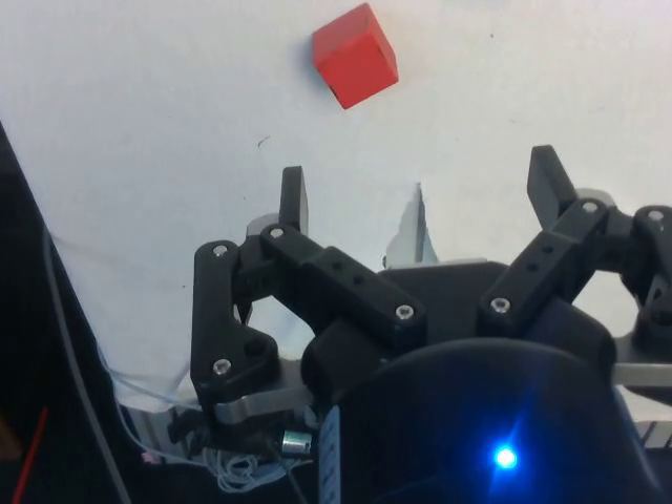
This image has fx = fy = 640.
The depth of the small solid red cube @ (356,54) is 0.470 m.
The spot at (181,464) is at a depth of 0.992 m.
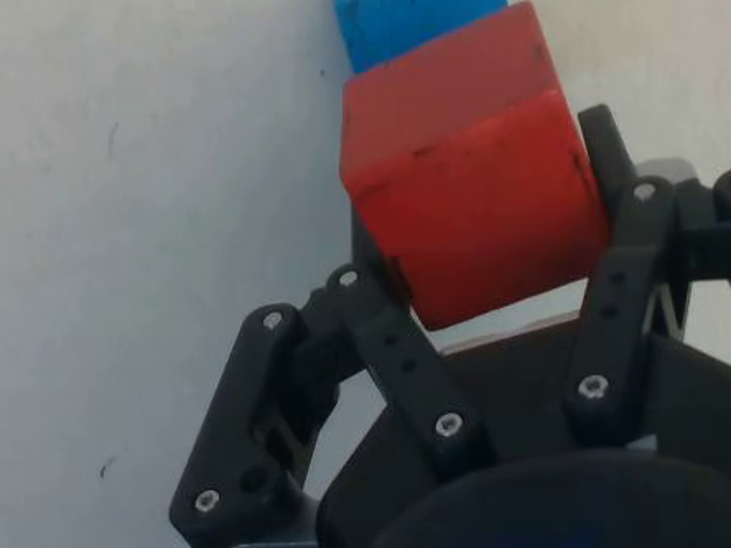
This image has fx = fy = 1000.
The depth of the spot at (226,214) is 0.392 m.
The spot at (389,195) is at a depth of 0.194 m.
